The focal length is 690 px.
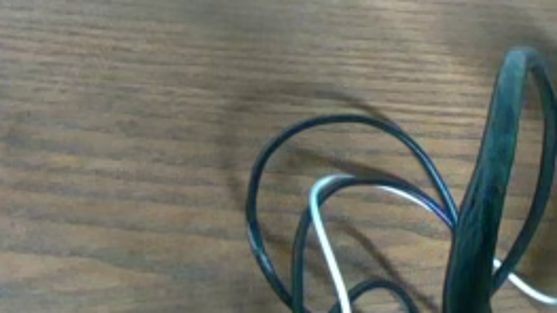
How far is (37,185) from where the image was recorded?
34.0cm

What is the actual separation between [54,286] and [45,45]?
0.118 metres

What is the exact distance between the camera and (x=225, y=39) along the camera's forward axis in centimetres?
38.0

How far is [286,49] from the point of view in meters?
0.383

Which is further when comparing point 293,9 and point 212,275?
point 293,9

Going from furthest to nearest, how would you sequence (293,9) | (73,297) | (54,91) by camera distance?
(293,9), (54,91), (73,297)

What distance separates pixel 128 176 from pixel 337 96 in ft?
0.377

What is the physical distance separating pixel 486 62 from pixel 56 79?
23.4cm

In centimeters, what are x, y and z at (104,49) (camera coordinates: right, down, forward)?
(-8.3, -5.3, 36.8)

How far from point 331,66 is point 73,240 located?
157mm

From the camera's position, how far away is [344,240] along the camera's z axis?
1.155 ft

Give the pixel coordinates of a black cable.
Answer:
(486, 237)

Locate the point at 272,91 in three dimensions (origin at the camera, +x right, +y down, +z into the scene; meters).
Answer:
(-0.001, -0.034, 0.374)

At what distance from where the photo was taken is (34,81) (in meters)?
0.356

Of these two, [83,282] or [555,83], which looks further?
[555,83]

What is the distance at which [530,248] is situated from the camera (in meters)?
0.365

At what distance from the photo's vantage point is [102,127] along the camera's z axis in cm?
35.3

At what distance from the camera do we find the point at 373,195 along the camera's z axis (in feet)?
1.190
